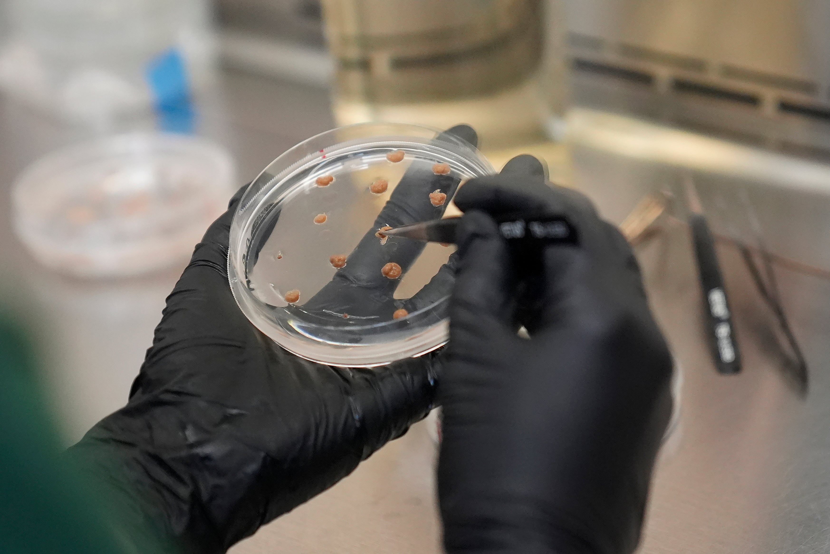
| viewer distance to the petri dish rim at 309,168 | 410 millimeters |
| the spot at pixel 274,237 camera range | 390 millimeters |
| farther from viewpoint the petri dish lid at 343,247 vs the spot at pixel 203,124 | the spot at pixel 203,124 |
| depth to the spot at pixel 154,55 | 581 millimeters |
